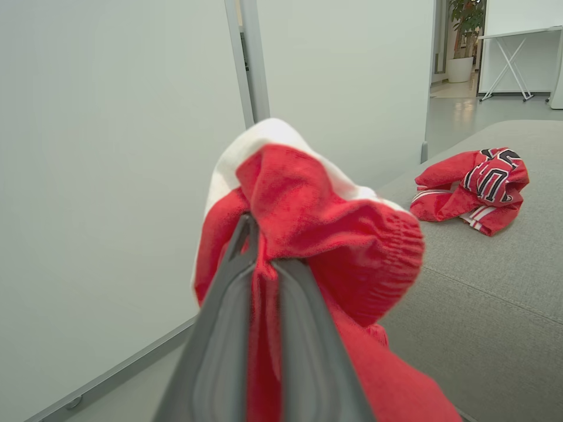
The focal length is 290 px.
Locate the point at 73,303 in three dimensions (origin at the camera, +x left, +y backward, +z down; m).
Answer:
(0.395, -0.511, 0.177)

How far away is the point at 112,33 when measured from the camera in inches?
17.48

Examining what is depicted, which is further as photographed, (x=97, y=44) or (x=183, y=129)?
(x=183, y=129)

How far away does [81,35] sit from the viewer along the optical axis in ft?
1.360

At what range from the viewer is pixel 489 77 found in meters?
3.149

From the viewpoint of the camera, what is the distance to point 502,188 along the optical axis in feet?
1.396

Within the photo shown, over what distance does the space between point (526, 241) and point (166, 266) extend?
64.6 cm

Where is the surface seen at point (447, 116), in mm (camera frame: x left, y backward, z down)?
(-1592, -2861, -906)

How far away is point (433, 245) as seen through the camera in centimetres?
47.1

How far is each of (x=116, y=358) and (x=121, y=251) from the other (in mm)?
252

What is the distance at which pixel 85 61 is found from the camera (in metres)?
0.429

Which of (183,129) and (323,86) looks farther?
(323,86)

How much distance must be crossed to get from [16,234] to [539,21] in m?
3.901

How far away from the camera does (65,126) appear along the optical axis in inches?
17.08

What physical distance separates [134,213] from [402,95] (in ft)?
3.409

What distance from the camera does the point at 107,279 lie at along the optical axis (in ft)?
1.789

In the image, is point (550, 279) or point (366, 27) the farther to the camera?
point (366, 27)

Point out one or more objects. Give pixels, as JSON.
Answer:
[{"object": "red cloth", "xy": [336, 234]}]
